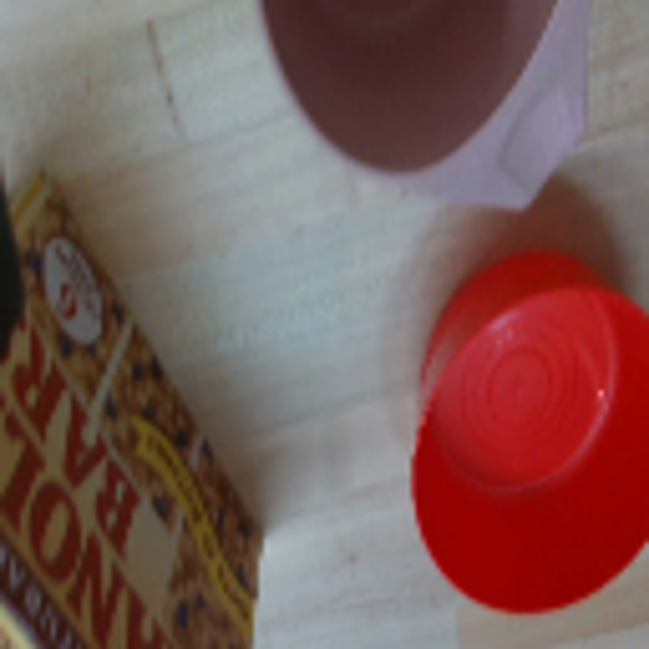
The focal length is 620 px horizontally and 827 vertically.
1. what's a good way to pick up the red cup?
pinch it gently by the rim, with one finger inside and one outside.
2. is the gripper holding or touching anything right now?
nothing that can be seen
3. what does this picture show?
a red cup, a pinkish-purple container with a dark inside and a granola bar box sit on a pale wooden surface, seen from above.
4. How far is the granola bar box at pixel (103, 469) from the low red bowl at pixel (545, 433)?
19.6 centimetres
